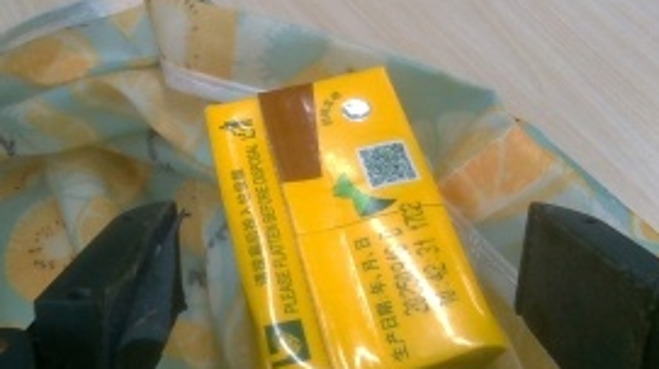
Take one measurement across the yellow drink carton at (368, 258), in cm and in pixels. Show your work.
True size ≈ 3.7 cm
Edges: (243, 286), (454, 240)
Size in pixels = √((454 - 243)² + (286 - 240)²) = 216 px
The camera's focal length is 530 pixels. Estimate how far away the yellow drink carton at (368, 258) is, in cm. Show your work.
Distance from the camera = focal length · true size / size in pixels = 530 · 3.7 / 216 = 9.1 cm
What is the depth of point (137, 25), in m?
0.176
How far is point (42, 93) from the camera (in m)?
0.186
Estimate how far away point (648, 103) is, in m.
0.245
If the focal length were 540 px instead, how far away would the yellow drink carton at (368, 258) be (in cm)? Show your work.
Distance from the camera = focal length · true size / size in pixels = 540 · 3.7 / 216 = 9.2 cm
